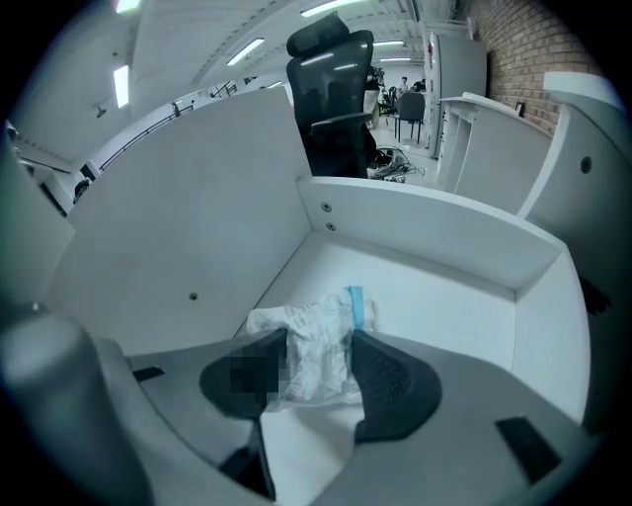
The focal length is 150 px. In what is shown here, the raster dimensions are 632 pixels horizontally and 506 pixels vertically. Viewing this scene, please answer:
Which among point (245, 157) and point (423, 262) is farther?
point (423, 262)

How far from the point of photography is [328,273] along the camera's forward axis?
6.71 inches

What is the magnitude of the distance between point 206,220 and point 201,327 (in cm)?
9.1

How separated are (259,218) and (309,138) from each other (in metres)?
0.85

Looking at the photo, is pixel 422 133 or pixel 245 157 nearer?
pixel 245 157

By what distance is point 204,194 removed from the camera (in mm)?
85

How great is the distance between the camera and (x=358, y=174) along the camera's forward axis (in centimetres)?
50.9

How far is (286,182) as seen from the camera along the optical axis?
145 millimetres

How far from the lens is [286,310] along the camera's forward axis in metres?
0.11

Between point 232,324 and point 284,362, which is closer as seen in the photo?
point 284,362

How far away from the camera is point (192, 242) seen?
0.09m

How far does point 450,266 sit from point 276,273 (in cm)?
20.0

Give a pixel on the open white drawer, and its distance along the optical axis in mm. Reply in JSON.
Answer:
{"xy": [426, 296], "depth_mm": 128}

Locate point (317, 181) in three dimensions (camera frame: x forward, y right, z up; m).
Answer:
(0.154, -0.001, 0.084)

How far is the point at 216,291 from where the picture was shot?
0.11 meters

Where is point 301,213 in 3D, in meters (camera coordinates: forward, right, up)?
(0.183, -0.021, 0.055)

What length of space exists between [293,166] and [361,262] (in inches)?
5.18

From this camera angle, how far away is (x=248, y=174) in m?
0.11
